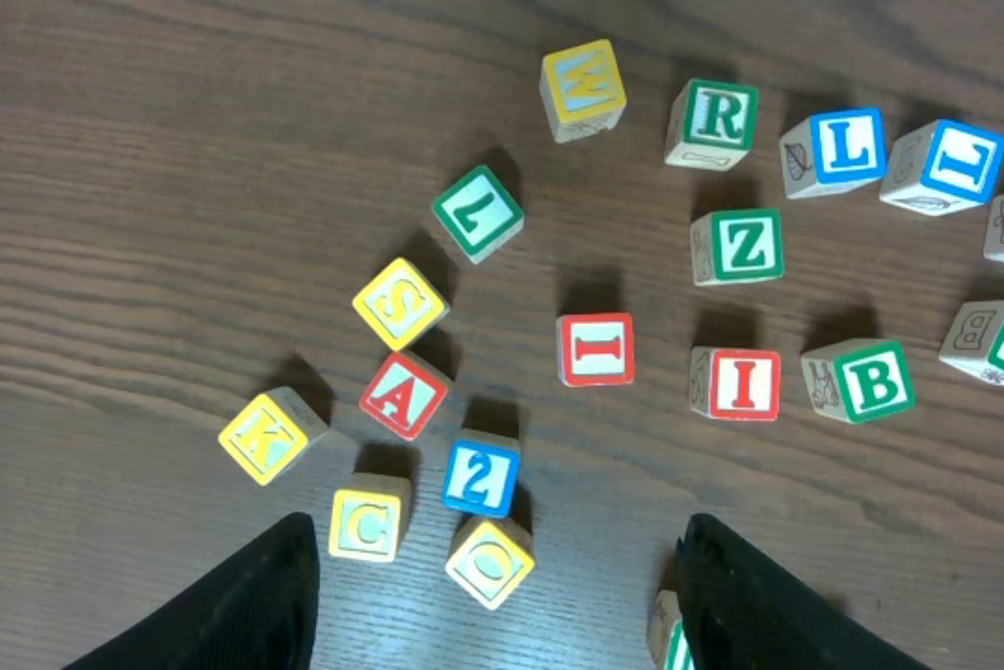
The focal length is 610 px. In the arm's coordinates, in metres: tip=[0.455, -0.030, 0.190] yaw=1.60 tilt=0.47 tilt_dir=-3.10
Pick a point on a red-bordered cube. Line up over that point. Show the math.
Red-bordered cube: pixel (404, 397)
Going straight down, the gripper lands at: (493, 412)
Offset right in the image ~ -0.039 m
Offset up in the image ~ 0.010 m
Image right, in the arm's axes = (cos(yaw), sin(yaw)) = (cos(1.60), sin(1.60)) = (-0.029, 1.000)
Image up, in the arm's axes = (-sin(yaw), cos(yaw)) = (-1.000, -0.029)
Move = offset right * image right + offset up * image up = -0.039 * (-0.029, 1.000) + 0.010 * (-1.000, -0.029) = (-0.009, -0.039) m
Goal = tip + move = (0.455, -0.030) + (-0.009, -0.039) = (0.446, -0.069) m
Distance to move = sqrt((-0.009)**2 + (-0.039)**2) = 0.040 m
Lined up before the move (within 0.02 m)? 0.040 >= 0.02, so no
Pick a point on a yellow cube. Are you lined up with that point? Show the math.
Yellow cube: pixel (400, 306)
Going straight down, the gripper lands at: (493, 412)
Offset right in the image ~ -0.041 m
Offset up in the image ~ 0.049 m
Image right, in the arm's axes = (cos(yaw), sin(yaw)) = (cos(1.60), sin(1.60)) = (-0.029, 1.000)
Image up, in the arm's axes = (-sin(yaw), cos(yaw)) = (-1.000, -0.029)
Move = offset right * image right + offset up * image up = -0.041 * (-0.029, 1.000) + 0.049 * (-1.000, -0.029) = (-0.048, -0.042) m
Goal = tip + move = (0.455, -0.030) + (-0.048, -0.042) = (0.407, -0.072) m
Distance to move = sqrt((-0.048)**2 + (-0.042)**2) = 0.064 m
Lined up (within 0.02 m)? 0.064 >= 0.02, so no
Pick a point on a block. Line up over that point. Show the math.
Block: pixel (945, 159)
Going straight down, the gripper lands at: (493, 412)
Offset right in the image ~ 0.191 m
Offset up in the image ~ 0.112 m
Image right, in the arm's axes = (cos(yaw), sin(yaw)) = (cos(1.60), sin(1.60)) = (-0.029, 1.000)
Image up, in the arm's axes = (-sin(yaw), cos(yaw)) = (-1.000, -0.029)
Move = offset right * image right + offset up * image up = 0.191 * (-0.029, 1.000) + 0.112 * (-1.000, -0.029) = (-0.118, 0.188) m
Goal = tip + move = (0.455, -0.030) + (-0.118, 0.188) = (0.337, 0.158) m
Distance to move = sqrt((-0.118)**2 + 0.188**2) = 0.222 m
Lined up before the move (within 0.02 m)? 0.222 >= 0.02, so no
